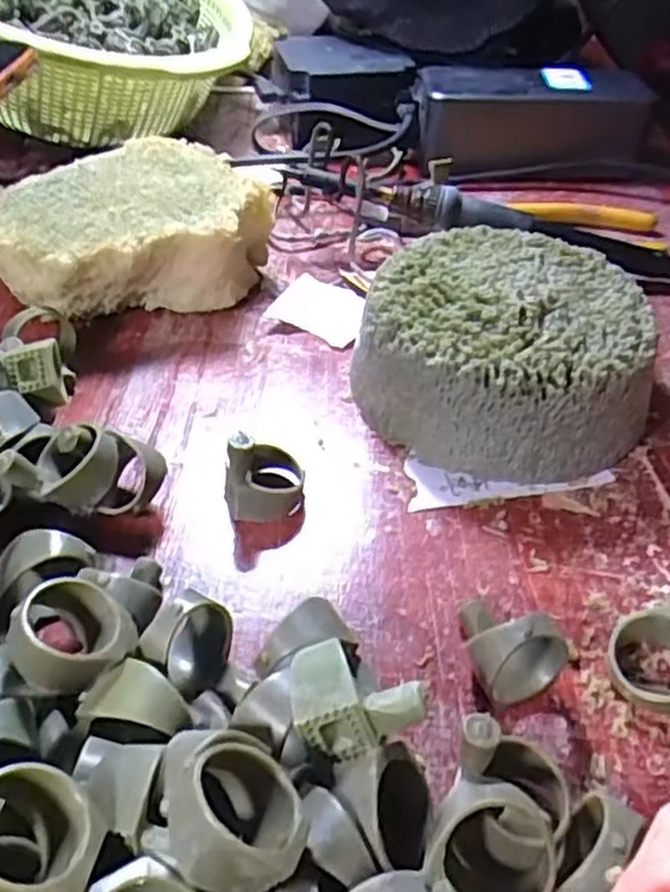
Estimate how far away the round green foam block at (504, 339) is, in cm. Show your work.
Edges: (351, 357), (657, 355)
Real size ≈ 11.4 cm
Size in the image = √((657 - 351)² + (357 - 355)²) = 306 px
Focal length ≈ 760 px
Distance = focal length · real size / size in the image = 760 · 11.4 / 306 = 28.3 cm
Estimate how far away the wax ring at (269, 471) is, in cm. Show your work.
Edges: (241, 431), (241, 522)
Real size ≈ 2.9 cm
Size in the image = 522 - 431 = 91 px
Distance = focal length · real size / size in the image = 760 · 2.9 / 91 = 24.2 cm
